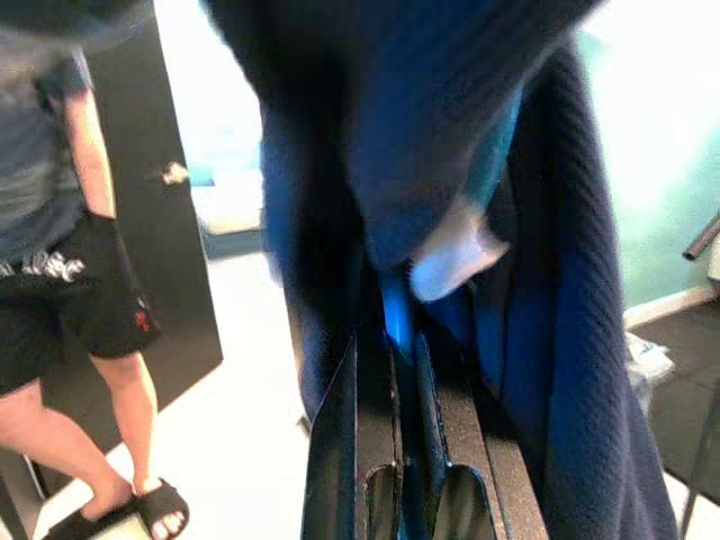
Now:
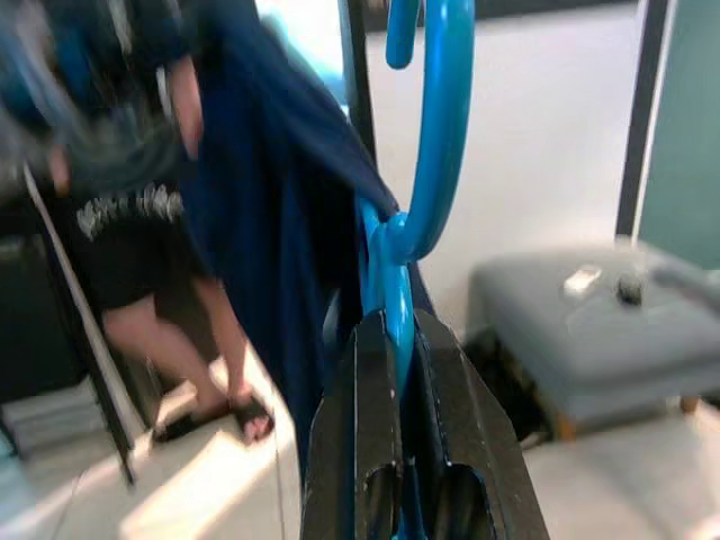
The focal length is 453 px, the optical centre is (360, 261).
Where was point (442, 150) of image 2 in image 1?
moved
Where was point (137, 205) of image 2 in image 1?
[24, 272]
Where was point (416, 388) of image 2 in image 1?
on the gripper
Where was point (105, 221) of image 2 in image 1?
out of view
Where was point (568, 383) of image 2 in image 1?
hidden
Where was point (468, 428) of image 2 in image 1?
on the gripper
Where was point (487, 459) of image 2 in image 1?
on the gripper
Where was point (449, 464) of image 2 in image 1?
on the gripper
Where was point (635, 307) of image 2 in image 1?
hidden
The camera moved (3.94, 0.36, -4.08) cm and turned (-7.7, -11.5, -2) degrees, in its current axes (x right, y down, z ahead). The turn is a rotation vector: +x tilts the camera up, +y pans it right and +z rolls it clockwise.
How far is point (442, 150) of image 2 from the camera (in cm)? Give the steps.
Match in image 1: it moved, so can't triangulate
Depth ≈ 6.8 cm
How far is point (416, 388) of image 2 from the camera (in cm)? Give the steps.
Match in image 1: it moves with the camera, so can't triangulate
Depth ≈ 8.0 cm
